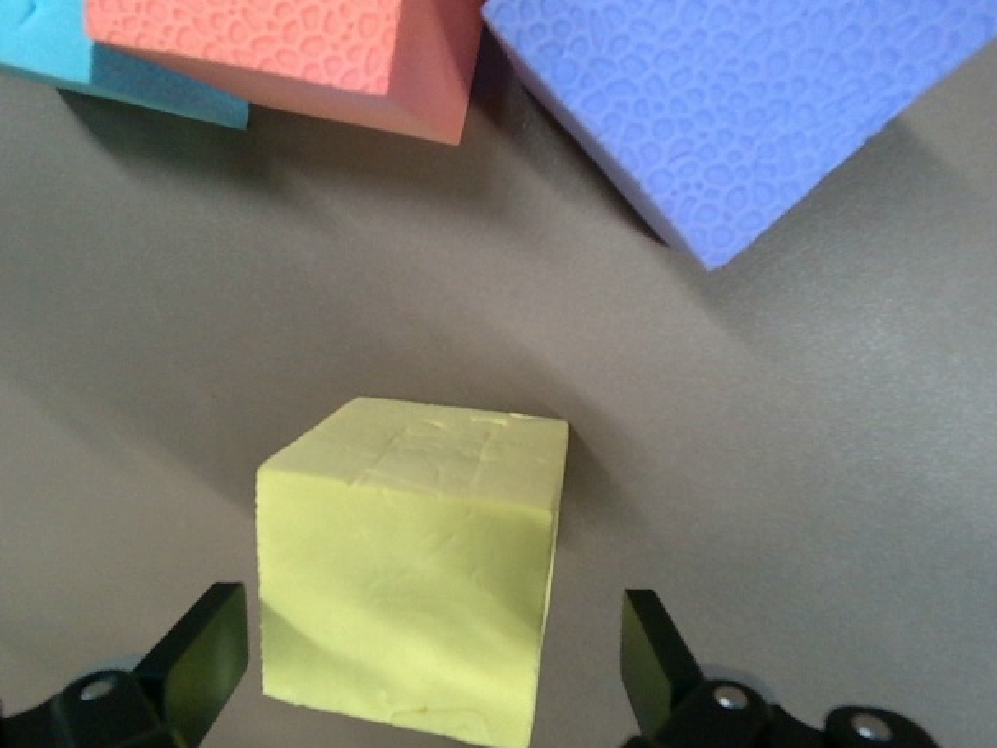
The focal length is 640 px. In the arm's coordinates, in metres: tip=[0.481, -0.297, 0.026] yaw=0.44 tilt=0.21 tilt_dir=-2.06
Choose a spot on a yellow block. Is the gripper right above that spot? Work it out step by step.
Yellow block: at (413, 572)
Going straight down, the gripper lands at: (435, 621)
Error right in the picture ≈ 0.005 m (as if seen from straight overhead; perspective puts the point's pixel left of the landing spot)
Error up in the picture ≈ 0.032 m
Picture right, in the arm's axes = (cos(yaw), sin(yaw)) = (cos(0.44), sin(0.44)) = (0.905, 0.426)
Picture up, in the arm's axes = (-sin(yaw), cos(yaw)) = (-0.426, 0.905)
Move = error right * picture right + error up * picture up = 0.005 * (0.905, 0.426) + 0.032 * (-0.426, 0.905) = (-0.009, 0.031) m
New position = tip + move = (0.481, -0.297) + (-0.009, 0.031) = (0.472, -0.266) m
Distance to move = sqrt((-0.009)^2 + 0.031^2) = 0.032 m
Lined up (within 0.02 m)? 0.032 >= 0.02, so no
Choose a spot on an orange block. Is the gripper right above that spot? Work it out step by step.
Orange block: at (282, 46)
Going straight down, the gripper lands at: (435, 621)
Error right in the picture ≈ -0.014 m
Error up in the picture ≈ 0.129 m
Picture right, in the arm's axes = (cos(yaw), sin(yaw)) = (cos(0.44), sin(0.44)) = (0.905, 0.426)
Picture up, in the arm's axes = (-sin(yaw), cos(yaw)) = (-0.426, 0.905)
Move = error right * picture right + error up * picture up = -0.014 * (0.905, 0.426) + 0.129 * (-0.426, 0.905) = (-0.068, 0.111) m
New position = tip + move = (0.481, -0.297) + (-0.068, 0.111) = (0.413, -0.186) m
Distance to move = sqrt((-0.068)^2 + 0.111^2) = 0.130 m
Lined up (within 0.02 m)? 0.130 >= 0.02, so no
